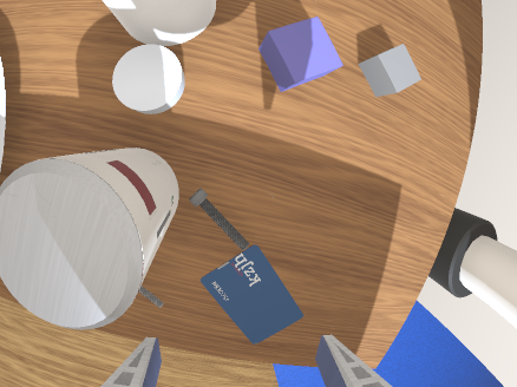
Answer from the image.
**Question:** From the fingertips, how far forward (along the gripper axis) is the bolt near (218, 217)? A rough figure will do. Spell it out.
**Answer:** one hundred ten millimetres

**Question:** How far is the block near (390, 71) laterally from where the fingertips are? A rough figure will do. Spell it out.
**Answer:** one hundred ten millimetres to the right

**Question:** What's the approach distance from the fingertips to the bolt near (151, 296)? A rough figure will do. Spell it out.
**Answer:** one hundred eleven millimetres

